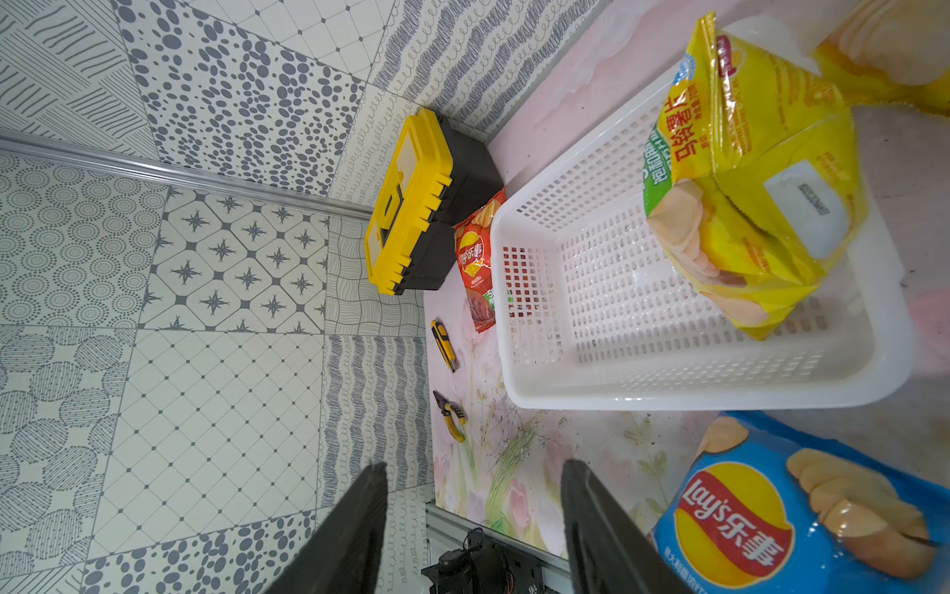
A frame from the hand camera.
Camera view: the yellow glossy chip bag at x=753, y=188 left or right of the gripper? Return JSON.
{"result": "right"}
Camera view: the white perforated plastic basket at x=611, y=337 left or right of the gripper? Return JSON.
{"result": "right"}
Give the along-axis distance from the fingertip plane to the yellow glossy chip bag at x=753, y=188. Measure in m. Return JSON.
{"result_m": 0.13}
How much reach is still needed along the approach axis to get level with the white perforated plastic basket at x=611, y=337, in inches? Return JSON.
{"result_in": 12}
